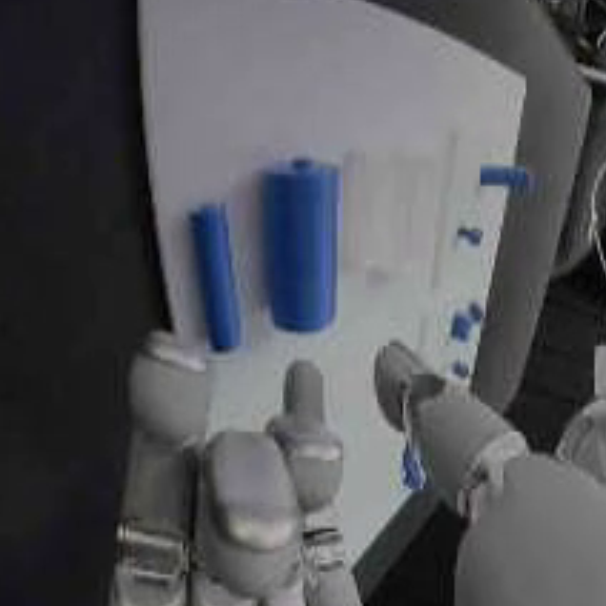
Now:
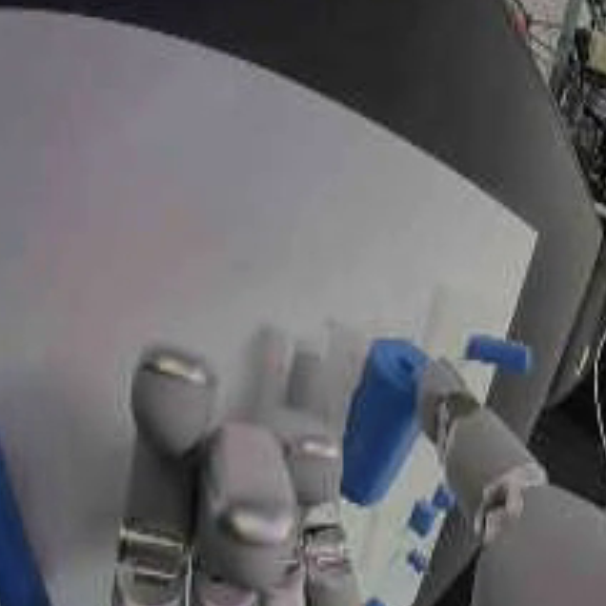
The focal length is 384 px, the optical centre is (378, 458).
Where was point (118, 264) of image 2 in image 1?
[276, 99]
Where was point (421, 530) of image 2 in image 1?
[463, 335]
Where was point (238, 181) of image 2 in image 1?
[333, 54]
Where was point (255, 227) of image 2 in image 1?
[343, 81]
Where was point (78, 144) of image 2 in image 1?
[254, 30]
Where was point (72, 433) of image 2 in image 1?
[248, 203]
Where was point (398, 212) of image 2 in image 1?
[422, 72]
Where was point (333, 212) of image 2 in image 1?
[384, 73]
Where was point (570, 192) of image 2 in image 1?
[551, 52]
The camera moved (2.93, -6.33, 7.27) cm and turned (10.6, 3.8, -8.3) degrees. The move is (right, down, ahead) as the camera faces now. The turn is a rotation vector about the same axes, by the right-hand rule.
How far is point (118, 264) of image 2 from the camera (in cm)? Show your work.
Match in image 1: (276, 99)
Lens distortion: too large to triangulate
Depth ~ 8.0 cm
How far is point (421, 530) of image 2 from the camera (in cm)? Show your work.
Match in image 1: (463, 335)
Lens distortion: too large to triangulate
Depth ~ 30.2 cm
